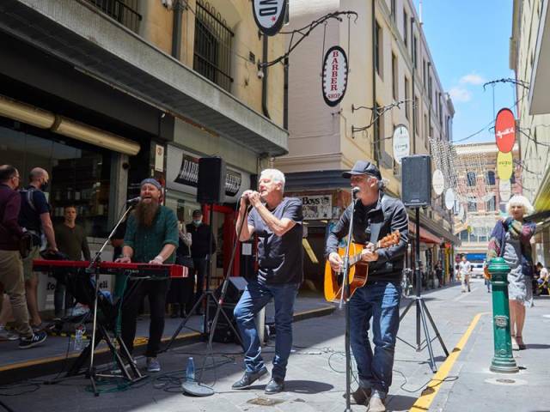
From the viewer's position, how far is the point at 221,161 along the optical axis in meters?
7.58

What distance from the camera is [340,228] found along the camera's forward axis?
4.16m

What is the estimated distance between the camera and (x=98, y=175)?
9094 millimetres

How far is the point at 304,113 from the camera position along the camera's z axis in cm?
1836

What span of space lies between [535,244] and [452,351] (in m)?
28.8

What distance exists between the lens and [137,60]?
25.2ft

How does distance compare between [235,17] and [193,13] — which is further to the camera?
[235,17]

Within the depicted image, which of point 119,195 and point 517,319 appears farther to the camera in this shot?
point 119,195

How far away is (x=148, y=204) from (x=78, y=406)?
1.89 m

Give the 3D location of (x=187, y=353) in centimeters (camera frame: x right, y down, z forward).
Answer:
(-112, 189, 645)

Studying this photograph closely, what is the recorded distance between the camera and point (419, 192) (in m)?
7.04

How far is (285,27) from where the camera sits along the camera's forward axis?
18797 millimetres

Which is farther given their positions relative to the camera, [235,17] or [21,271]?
[235,17]

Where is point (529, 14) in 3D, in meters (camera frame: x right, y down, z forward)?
(10.07, -7.59, 19.81)

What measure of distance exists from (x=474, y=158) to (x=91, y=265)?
156 feet

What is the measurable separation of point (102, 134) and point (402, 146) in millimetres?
13513

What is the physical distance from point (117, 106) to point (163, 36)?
1938mm

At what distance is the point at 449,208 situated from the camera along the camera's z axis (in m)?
29.3

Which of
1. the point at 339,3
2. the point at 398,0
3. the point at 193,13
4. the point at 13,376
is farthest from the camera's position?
the point at 398,0

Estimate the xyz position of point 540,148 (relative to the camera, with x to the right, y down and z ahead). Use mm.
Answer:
(11513, -2474, 21703)

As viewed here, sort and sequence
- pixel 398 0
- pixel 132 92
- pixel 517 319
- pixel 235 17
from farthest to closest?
1. pixel 398 0
2. pixel 235 17
3. pixel 132 92
4. pixel 517 319

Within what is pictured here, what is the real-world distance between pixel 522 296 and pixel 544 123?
15.5 m

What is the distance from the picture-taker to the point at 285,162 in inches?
721
